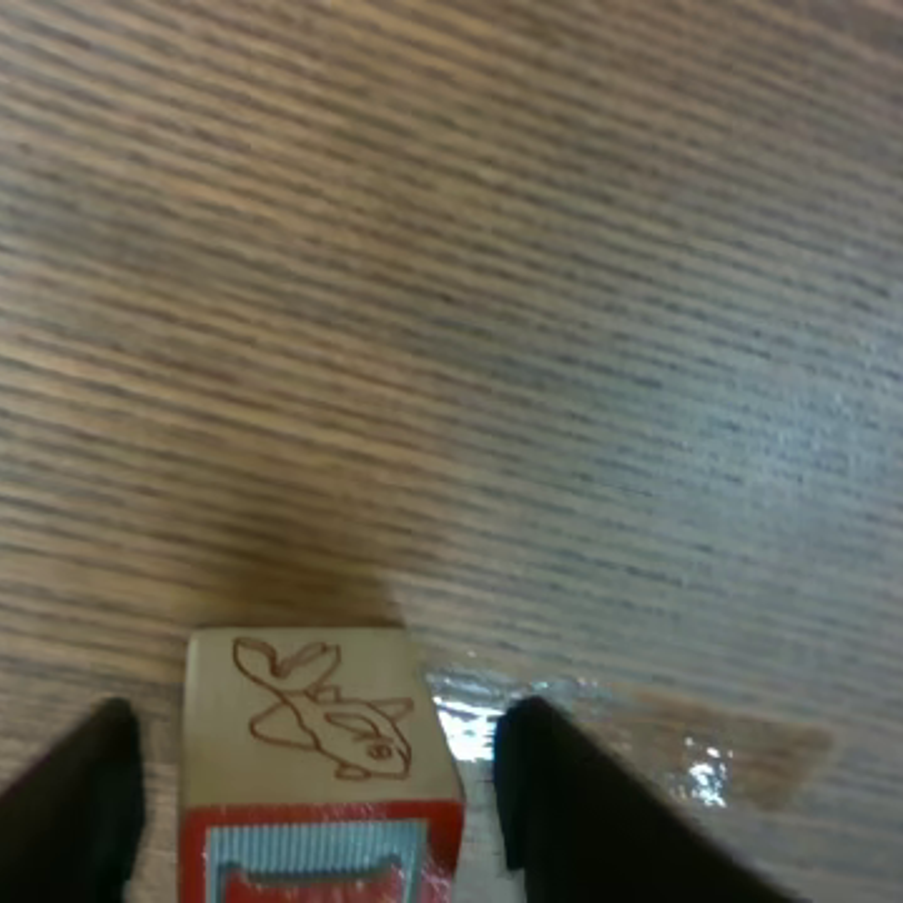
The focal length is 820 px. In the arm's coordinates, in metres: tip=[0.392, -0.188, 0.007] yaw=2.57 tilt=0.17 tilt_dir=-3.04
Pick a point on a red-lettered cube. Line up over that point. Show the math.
Red-lettered cube: pixel (309, 716)
Where the gripper would land: (326, 741)
Gap right in the picture: about -0.002 m
Gap up in the picture: about 0.003 m
Picture right, in the arm's axes = (cos(yaw), sin(yaw)) = (cos(2.57), sin(2.57)) = (-0.841, 0.541)
Picture up, in the arm's axes = (-sin(yaw), cos(yaw)) = (-0.541, -0.841)
Move = gap right * picture right + gap up * picture up = -0.002 * (-0.841, 0.541) + 0.003 * (-0.541, -0.841) = (0.000, -0.004) m
New position = tip + move = (0.392, -0.188) + (0.000, -0.004) = (0.392, -0.192) m
Length of the move = sqrt(0.000^2 + (-0.004)^2) = 0.004 m
Lined up before the move (within 0.02 m)? 0.004 < 0.02, so yes
